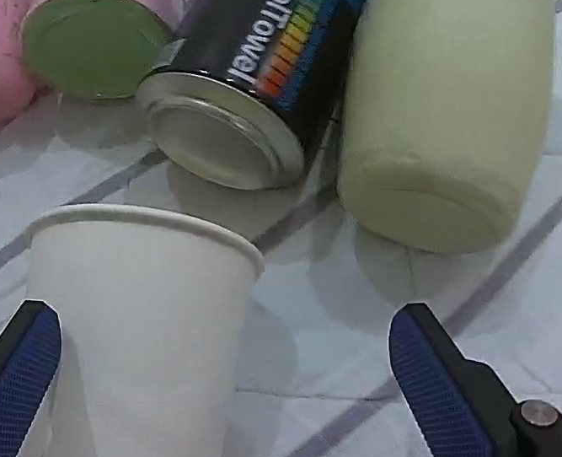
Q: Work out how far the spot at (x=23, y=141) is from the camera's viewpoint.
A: 21.1 centimetres.
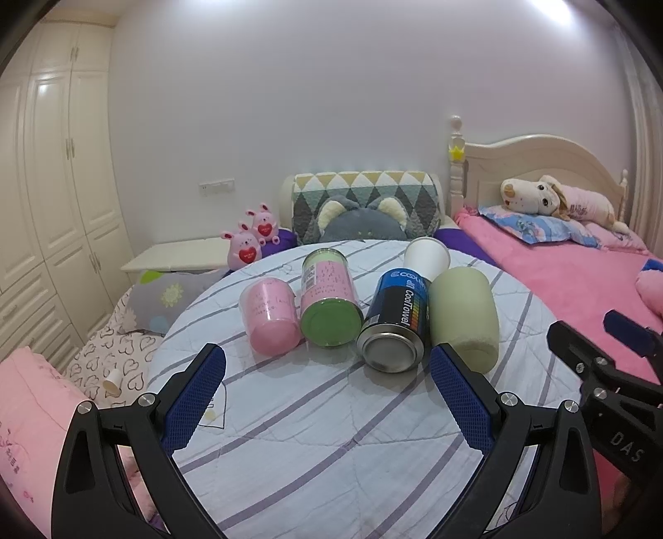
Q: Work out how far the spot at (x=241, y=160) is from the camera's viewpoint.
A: 122.3 centimetres.
